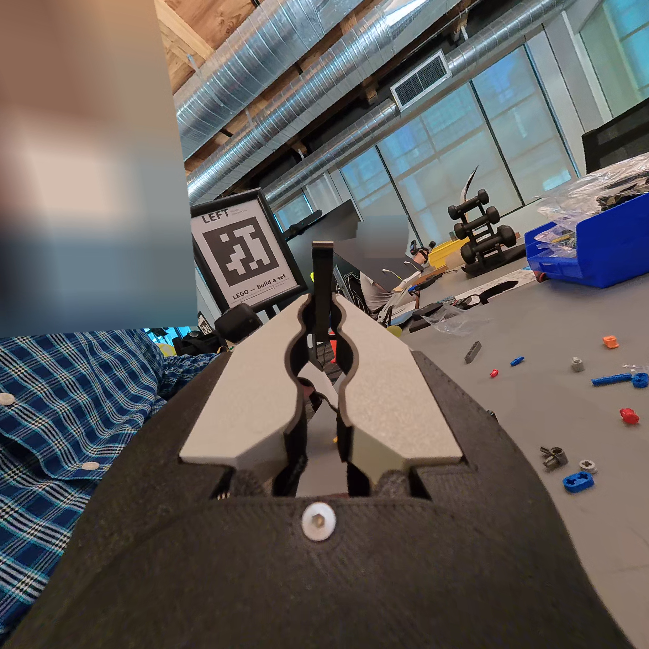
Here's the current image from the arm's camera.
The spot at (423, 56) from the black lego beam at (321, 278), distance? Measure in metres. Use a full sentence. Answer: The estimated distance from the black lego beam at (321, 278) to the spot at (423, 56) is 5.43 m.
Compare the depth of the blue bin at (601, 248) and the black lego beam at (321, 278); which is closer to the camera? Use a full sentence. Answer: The nearer to the camera, of the blue bin at (601, 248) and the black lego beam at (321, 278), is the black lego beam.
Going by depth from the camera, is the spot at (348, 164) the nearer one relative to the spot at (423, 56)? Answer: no
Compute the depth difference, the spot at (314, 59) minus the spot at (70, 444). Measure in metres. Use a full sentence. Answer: How much farther the spot at (314, 59) is than the spot at (70, 444) from the camera: 3.04 m.
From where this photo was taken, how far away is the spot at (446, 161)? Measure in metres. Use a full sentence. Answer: Seen from the camera, the spot at (446, 161) lies at a depth of 4.51 m.
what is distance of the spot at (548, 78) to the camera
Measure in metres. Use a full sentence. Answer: The spot at (548, 78) appears at a camera distance of 3.91 m.
